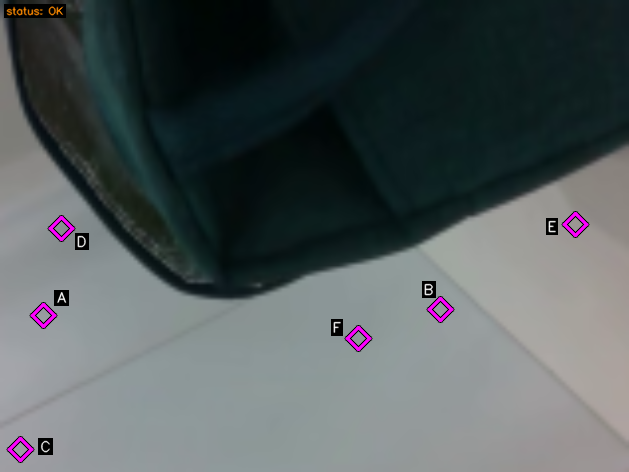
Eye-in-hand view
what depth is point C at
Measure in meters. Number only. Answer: 0.634
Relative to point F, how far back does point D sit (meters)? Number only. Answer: 0.499
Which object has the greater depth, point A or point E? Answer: point A
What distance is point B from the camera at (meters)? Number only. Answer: 0.585
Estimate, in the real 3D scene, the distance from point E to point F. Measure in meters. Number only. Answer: 0.260
